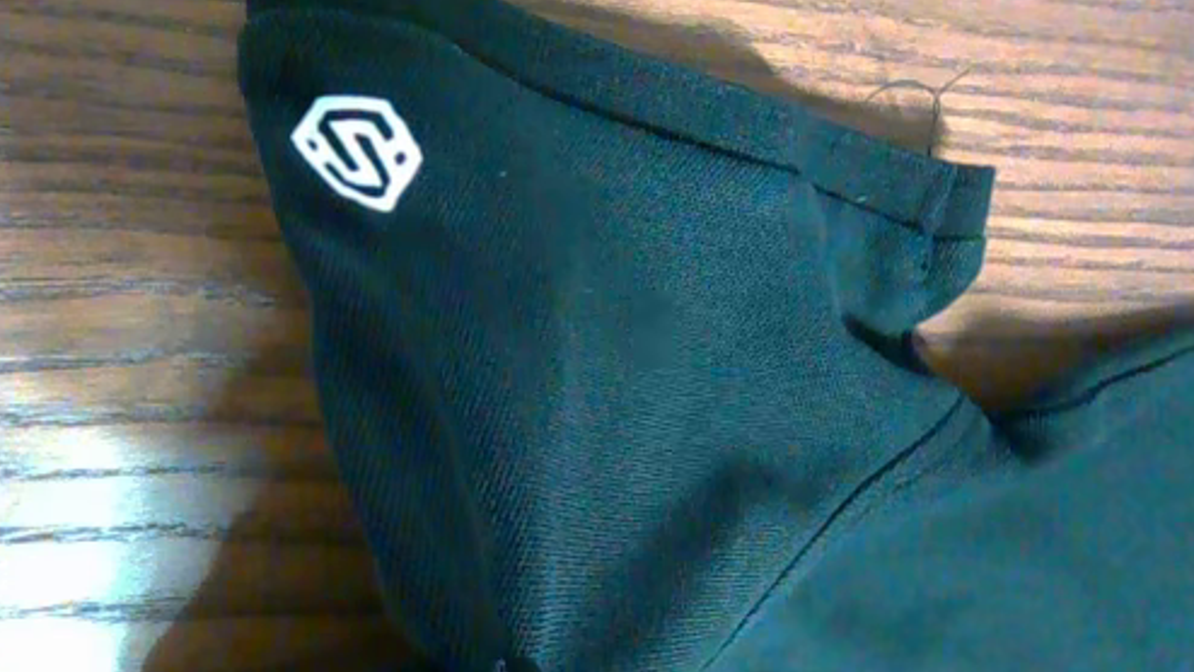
Planning a pinch grasp: is the small white hexagon logo at (x=351, y=138) narrower than the 8 mm finger gap?
No
Tell me the distance from the viewpoint to the small white hexagon logo at (x=351, y=138).
127 mm
